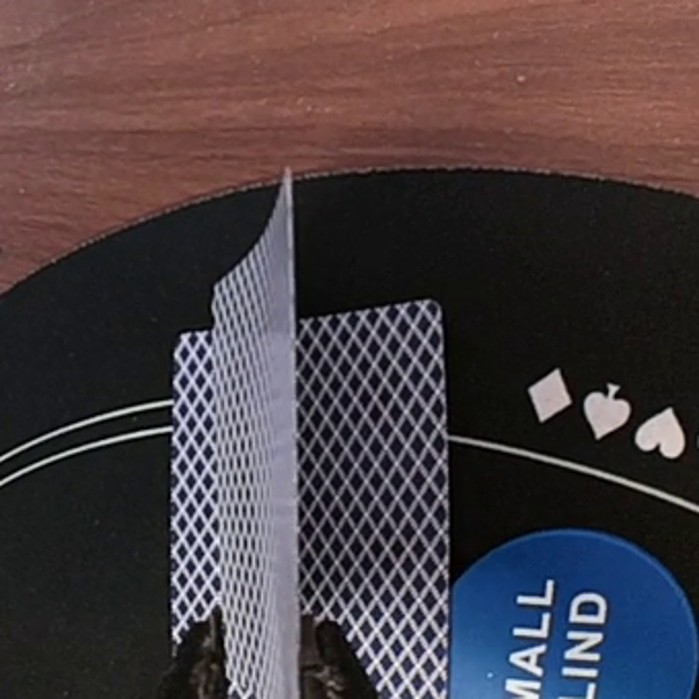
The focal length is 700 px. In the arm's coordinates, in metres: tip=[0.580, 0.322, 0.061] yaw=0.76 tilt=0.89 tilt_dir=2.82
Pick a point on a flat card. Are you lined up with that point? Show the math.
Flat card: at (377, 488)
Spot straight below the gripper: (361, 616)
Offset right in the picture ≈ 0.006 m
Offset up in the picture ≈ 0.025 m
Picture right, in the arm's axes = (cos(yaw), sin(yaw)) = (cos(0.76), sin(0.76)) = (0.725, 0.689)
Picture up, in the arm's axes = (-sin(yaw), cos(yaw)) = (-0.689, 0.725)
Move = offset right × picture right + offset up × picture up = 0.006 × (0.725, 0.689) + 0.025 × (-0.689, 0.725) = (-0.013, 0.022) m
New position = tip + move = (0.580, 0.322) + (-0.013, 0.022) = (0.567, 0.344) m
Distance to move = √((-0.013)² + 0.022²) = 0.026 m
Lined up (within 0.02 m)? 0.026 ≥ 0.02, so no
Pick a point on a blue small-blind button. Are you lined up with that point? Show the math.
Blue small-blind button: at (572, 652)
Spot straight below the gripper: (361, 616)
Offset right in the picture ≈ 0.040 m
Offset up in the picture ≈ -0.007 m
Picture right, in the arm's axes = (cos(yaw), sin(yaw)) = (cos(0.76), sin(0.76)) = (0.725, 0.689)
Picture up, in the arm's axes = (-sin(yaw), cos(yaw)) = (-0.689, 0.725)
Move = offset right × picture right + offset up × picture up = 0.040 × (0.725, 0.689) + (-0.007) × (-0.689, 0.725) = (0.034, 0.022) m
New position = tip + move = (0.580, 0.322) + (0.034, 0.022) = (0.614, 0.344) m
Distance to move = √(0.034² + 0.022²) = 0.040 m
Lined up (within 0.02 m)? 0.040 ≥ 0.02, so no
